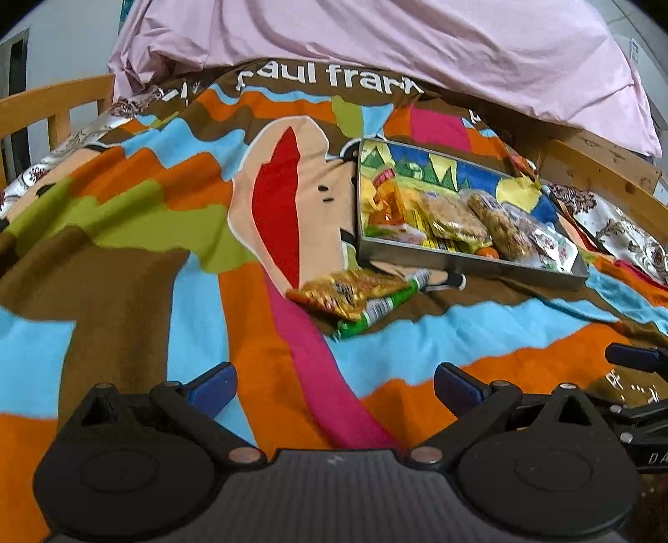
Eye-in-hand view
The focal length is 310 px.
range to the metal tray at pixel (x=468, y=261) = 328 millimetres.
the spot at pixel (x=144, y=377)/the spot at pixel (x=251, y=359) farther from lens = The spot at pixel (x=251, y=359).
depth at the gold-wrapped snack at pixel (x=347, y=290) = 247 millimetres.
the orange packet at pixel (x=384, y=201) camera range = 356 millimetres.
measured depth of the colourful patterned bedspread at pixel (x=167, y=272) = 187 millimetres.
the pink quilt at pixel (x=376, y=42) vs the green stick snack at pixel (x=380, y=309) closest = The green stick snack.
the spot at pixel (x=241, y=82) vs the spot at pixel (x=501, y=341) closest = The spot at pixel (x=501, y=341).
